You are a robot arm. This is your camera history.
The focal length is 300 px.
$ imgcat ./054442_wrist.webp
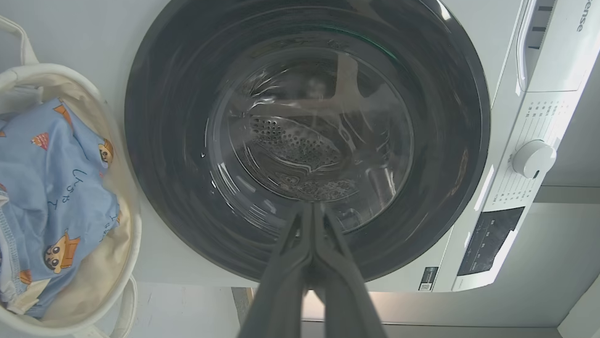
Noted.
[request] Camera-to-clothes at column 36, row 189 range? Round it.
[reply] 36 centimeters
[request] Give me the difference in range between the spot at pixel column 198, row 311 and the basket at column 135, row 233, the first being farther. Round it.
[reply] 81 centimeters
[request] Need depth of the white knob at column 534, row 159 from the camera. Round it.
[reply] 43 centimeters
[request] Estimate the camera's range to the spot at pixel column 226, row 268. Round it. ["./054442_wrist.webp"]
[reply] 53 centimeters
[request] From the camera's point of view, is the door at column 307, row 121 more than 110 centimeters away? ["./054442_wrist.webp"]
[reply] No
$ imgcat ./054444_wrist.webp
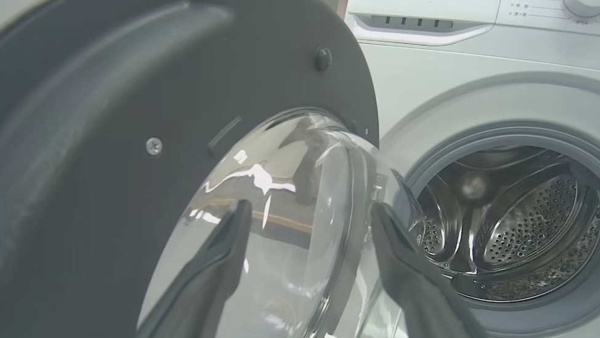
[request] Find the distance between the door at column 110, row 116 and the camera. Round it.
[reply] 11 centimeters
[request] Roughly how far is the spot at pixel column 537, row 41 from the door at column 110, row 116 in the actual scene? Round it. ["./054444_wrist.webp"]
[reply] 47 centimeters
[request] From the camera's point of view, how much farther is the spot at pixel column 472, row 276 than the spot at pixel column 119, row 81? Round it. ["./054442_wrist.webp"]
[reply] 17 centimeters
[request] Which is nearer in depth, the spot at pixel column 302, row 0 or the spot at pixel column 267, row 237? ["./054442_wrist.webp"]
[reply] The spot at pixel column 302, row 0
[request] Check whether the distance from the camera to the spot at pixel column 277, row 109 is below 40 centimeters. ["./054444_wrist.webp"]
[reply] Yes
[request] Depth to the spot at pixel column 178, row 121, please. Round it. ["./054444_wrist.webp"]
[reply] 13 centimeters
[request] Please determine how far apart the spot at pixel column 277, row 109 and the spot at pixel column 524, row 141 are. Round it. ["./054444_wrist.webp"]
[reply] 38 centimeters
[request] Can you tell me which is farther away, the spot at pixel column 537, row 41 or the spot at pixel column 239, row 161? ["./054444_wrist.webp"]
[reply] The spot at pixel column 537, row 41
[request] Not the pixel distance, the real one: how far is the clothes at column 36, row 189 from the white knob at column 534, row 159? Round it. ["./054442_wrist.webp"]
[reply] 65 centimeters
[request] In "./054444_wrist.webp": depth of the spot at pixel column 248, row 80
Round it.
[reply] 16 centimeters
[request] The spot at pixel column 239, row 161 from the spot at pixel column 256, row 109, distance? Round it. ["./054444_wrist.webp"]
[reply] 3 centimeters
